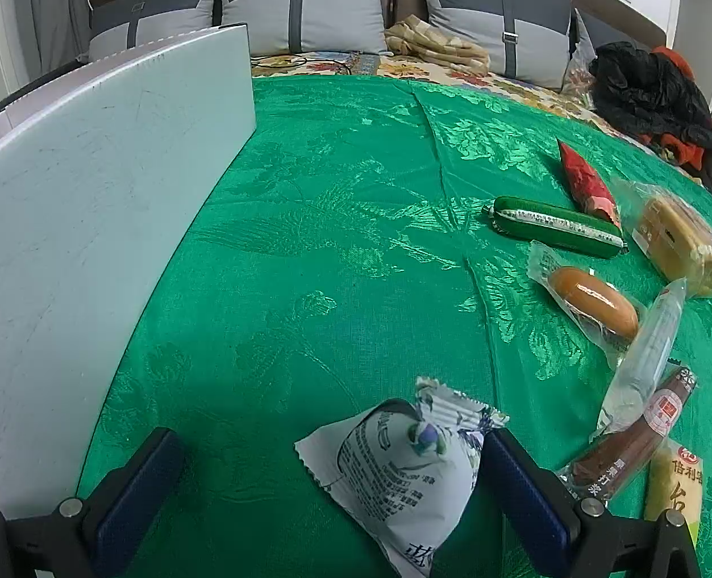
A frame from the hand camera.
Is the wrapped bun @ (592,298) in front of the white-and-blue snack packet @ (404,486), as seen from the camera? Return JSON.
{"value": false}

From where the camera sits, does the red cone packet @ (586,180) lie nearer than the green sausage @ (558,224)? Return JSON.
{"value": false}

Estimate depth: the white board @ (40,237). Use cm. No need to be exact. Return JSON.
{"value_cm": 7}

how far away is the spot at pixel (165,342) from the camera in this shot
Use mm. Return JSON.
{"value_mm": 132}

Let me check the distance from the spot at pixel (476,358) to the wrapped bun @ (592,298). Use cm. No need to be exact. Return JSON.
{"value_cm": 7}

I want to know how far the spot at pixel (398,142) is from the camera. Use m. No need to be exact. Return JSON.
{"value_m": 0.27}

